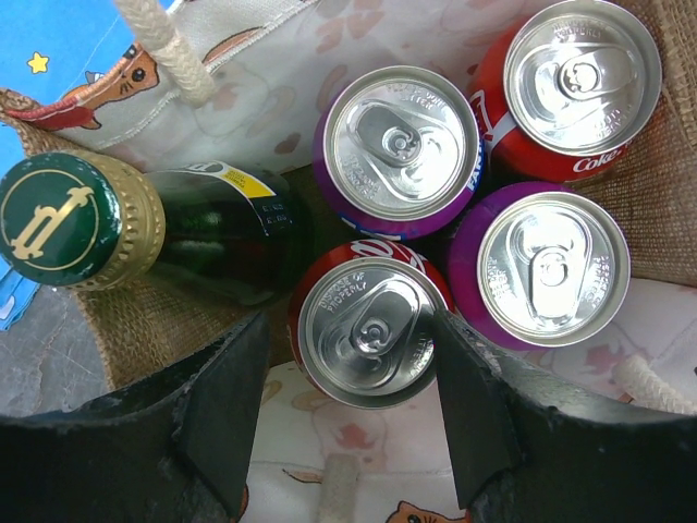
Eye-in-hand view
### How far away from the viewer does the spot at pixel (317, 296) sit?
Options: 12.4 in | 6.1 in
6.1 in

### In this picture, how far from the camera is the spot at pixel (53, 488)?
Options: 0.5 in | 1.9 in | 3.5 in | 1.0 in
1.9 in

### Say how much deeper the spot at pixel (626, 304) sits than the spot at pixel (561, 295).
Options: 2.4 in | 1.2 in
1.2 in

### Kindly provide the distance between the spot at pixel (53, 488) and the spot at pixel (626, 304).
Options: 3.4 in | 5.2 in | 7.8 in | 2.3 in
7.8 in

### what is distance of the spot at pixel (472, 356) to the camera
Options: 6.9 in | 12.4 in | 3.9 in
3.9 in

